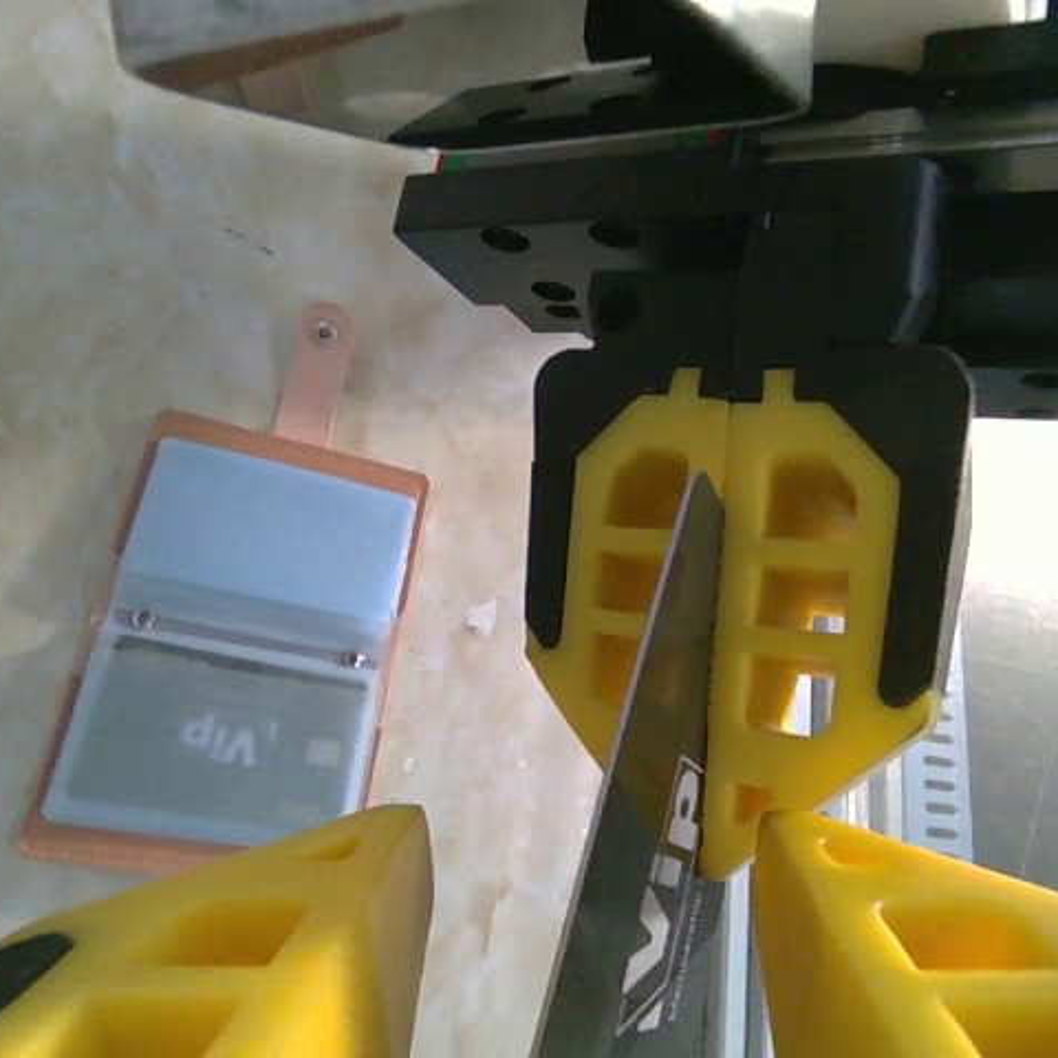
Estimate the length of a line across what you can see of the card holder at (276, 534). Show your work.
Actual span ≈ 10.0 cm
Opposite edges: (116, 559), (392, 649)
Apparent span = √((392 - 116)² + (649 - 559)²) = 290 px
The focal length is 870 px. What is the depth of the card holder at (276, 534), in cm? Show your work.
Distance = focal length × actual span / apparent span = 870 × 10.0 / 290 = 30.0 cm
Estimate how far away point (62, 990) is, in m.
0.058
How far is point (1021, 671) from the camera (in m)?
0.446
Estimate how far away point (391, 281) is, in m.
0.377
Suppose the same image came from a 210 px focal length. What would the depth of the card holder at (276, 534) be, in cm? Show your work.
Distance = focal length × actual span / apparent span = 210 × 10.0 / 290 = 7.2 cm
